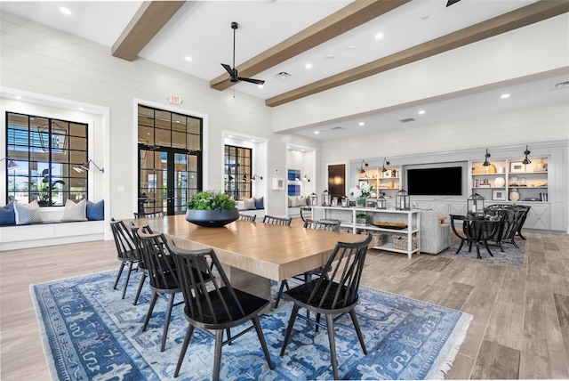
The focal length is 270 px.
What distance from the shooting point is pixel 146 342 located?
200 cm

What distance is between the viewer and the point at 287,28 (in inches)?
185

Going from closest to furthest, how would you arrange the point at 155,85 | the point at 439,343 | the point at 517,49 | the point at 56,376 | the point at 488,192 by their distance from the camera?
the point at 56,376 → the point at 439,343 → the point at 517,49 → the point at 155,85 → the point at 488,192

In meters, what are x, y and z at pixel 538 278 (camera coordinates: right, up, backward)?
(3.33, -1.15, -3.48)

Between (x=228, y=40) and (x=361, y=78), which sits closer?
(x=228, y=40)

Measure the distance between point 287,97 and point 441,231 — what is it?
529 cm

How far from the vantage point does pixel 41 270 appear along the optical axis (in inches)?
147

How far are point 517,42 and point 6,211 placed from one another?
9.32 metres

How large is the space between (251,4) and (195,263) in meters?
4.23

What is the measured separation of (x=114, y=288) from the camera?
10.0 feet

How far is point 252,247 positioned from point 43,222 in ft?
19.0

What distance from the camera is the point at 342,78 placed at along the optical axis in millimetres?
6305

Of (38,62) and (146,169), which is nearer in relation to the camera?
(38,62)

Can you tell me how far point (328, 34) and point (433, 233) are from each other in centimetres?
397

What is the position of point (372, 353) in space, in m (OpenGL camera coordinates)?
(0.62, -1.14, -1.86)

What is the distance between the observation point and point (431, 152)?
29.1 ft

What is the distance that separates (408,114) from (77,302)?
8.38 meters

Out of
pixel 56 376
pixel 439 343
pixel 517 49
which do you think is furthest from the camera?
pixel 517 49

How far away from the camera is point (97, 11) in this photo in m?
4.41

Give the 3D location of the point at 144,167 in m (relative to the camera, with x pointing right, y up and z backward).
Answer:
(-3.30, 0.53, -6.25)

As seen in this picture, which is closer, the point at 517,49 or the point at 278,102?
the point at 517,49

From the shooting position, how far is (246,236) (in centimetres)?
227

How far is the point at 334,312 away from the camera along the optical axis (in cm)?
162
